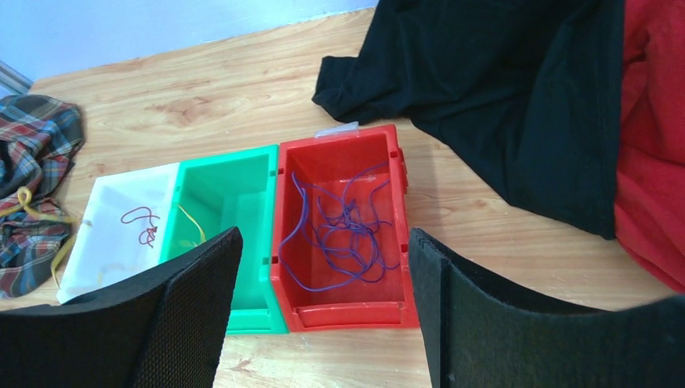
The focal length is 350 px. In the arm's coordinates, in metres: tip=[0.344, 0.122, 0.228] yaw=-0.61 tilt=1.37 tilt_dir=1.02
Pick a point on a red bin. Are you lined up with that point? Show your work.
Red bin: pixel (343, 315)
Going straight down, the gripper lands at: (388, 307)
Error right in the picture ≈ -0.041 m
Error up in the picture ≈ -0.004 m
Picture right, in the arm's axes = (cos(yaw), sin(yaw)) = (cos(-0.61), sin(-0.61)) = (0.820, -0.573)
Picture up, in the arm's axes = (-sin(yaw), cos(yaw)) = (0.573, 0.820)
Move = error right × picture right + error up × picture up = -0.041 × (0.820, -0.573) + (-0.004) × (0.573, 0.820) = (-0.036, 0.020) m
Goal = tip + move = (0.344, 0.122) + (-0.036, 0.020) = (0.308, 0.142) m
Length of the move = √((-0.036)² + 0.020²) = 0.041 m
Lined up (within 0.02 m)? 0.041 ≥ 0.02, so no
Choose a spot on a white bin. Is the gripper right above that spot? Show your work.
White bin: pixel (106, 259)
Going straight down, the gripper lands at: (388, 307)
Error right in the picture ≈ -0.327 m
Error up in the picture ≈ 0.067 m
Picture right, in the arm's axes = (cos(yaw), sin(yaw)) = (cos(-0.61), sin(-0.61)) = (0.820, -0.573)
Picture up, in the arm's axes = (-sin(yaw), cos(yaw)) = (0.573, 0.820)
Move = error right × picture right + error up × picture up = -0.327 × (0.820, -0.573) + 0.067 × (0.573, 0.820) = (-0.230, 0.242) m
Goal = tip + move = (0.344, 0.122) + (-0.230, 0.242) = (0.114, 0.364) m
Length of the move = √((-0.230)² + 0.242²) = 0.334 m
Lined up (within 0.02 m)? 0.334 ≥ 0.02, so no
